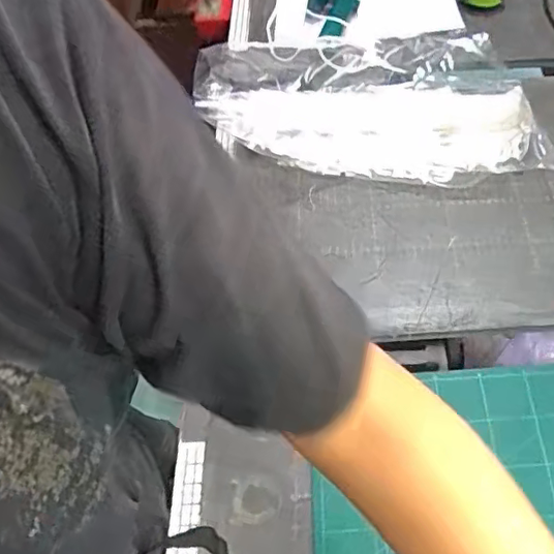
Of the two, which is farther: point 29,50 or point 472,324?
point 472,324

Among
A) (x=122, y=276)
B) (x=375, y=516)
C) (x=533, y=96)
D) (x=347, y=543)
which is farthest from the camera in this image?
(x=533, y=96)

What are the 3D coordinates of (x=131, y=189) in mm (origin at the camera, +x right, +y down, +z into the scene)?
(-49, -30, 210)

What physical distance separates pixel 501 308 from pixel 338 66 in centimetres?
50.3

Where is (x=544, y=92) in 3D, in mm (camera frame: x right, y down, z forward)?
(419, -290, 872)

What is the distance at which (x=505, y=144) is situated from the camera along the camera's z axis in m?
0.771

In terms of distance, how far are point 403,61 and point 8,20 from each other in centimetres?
85.9

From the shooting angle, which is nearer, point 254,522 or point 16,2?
point 16,2

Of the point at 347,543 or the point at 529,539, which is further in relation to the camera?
the point at 347,543

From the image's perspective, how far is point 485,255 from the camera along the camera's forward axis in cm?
73.0

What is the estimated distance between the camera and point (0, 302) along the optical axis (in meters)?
0.199

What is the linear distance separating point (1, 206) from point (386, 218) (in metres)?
0.650

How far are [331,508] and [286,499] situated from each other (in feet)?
0.153

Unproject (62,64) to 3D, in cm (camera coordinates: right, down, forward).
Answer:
(-6.3, -6.4, 18.5)

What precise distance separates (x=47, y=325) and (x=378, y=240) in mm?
594

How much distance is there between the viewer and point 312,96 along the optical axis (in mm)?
925

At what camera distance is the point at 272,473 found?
607 mm

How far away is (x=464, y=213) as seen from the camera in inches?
30.47

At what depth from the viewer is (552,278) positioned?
27.58 inches

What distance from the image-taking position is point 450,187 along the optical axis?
78.4 cm

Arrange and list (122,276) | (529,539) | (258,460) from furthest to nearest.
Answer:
(258,460), (529,539), (122,276)

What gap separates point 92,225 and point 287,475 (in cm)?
45.7

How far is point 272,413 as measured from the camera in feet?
0.983
